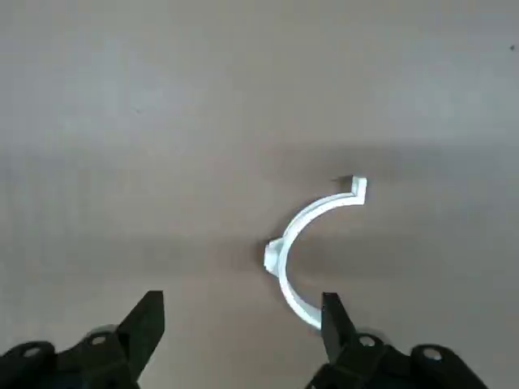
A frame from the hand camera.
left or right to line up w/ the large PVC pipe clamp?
My answer: right.
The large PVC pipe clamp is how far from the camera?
That's 10 inches.
